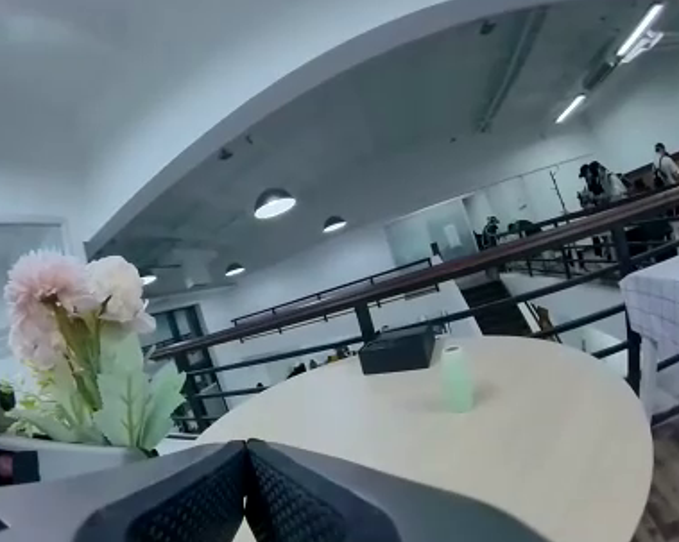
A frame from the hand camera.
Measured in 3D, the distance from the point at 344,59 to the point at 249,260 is 488 centimetres.
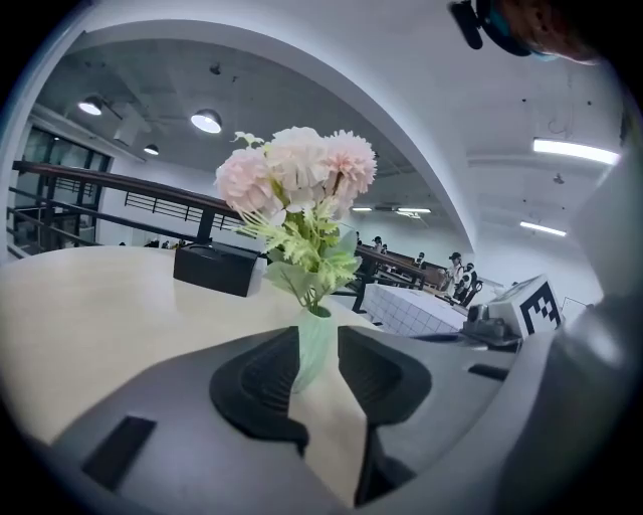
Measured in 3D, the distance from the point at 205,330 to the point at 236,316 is 8 centimetres.
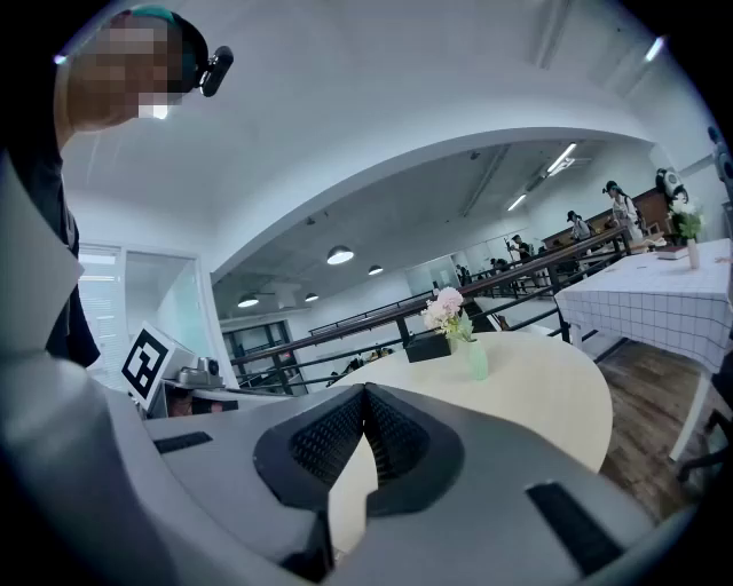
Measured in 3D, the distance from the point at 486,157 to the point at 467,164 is 48 centimetres.
